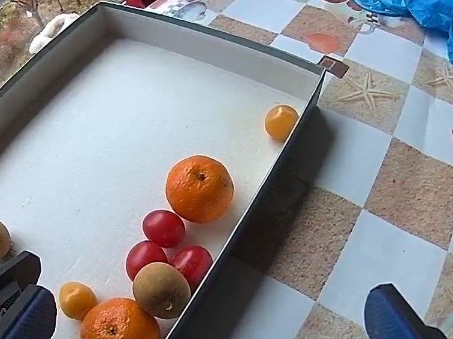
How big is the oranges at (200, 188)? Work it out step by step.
Actual span ≈ 3.8 cm
Endpoints: (166, 179), (232, 198)
Span in pixels = √((232 − 166)² + (198 − 179)²) = 69 px
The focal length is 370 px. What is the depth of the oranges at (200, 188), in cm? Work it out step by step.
Distance = focal length × actual span / span in pixels = 370 × 3.8 / 69 = 20.4 cm
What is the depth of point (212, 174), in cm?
19.7
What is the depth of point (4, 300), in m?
0.125
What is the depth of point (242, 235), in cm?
21.3
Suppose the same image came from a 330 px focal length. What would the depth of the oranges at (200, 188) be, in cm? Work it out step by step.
Distance = focal length × actual span / span in pixels = 330 × 3.8 / 69 = 18.2 cm
